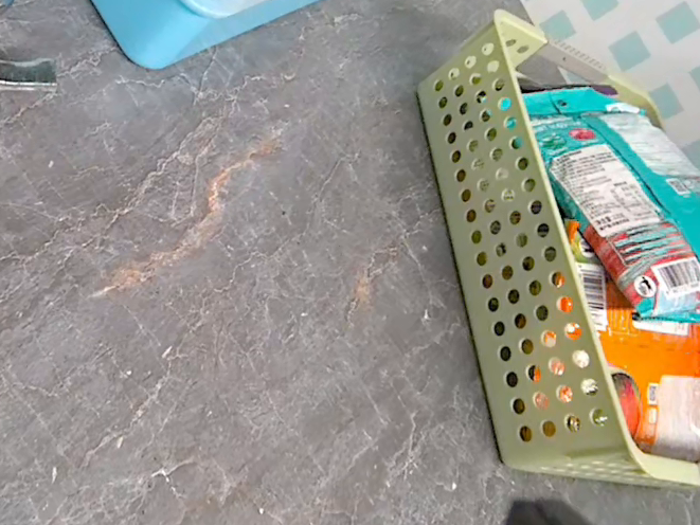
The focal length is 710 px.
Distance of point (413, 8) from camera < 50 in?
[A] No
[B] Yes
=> B
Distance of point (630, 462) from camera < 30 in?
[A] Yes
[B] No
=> A
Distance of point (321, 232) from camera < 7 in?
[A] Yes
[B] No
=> B
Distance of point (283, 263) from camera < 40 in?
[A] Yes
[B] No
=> A
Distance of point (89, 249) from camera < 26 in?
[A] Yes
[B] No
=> A
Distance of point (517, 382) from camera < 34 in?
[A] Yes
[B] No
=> A
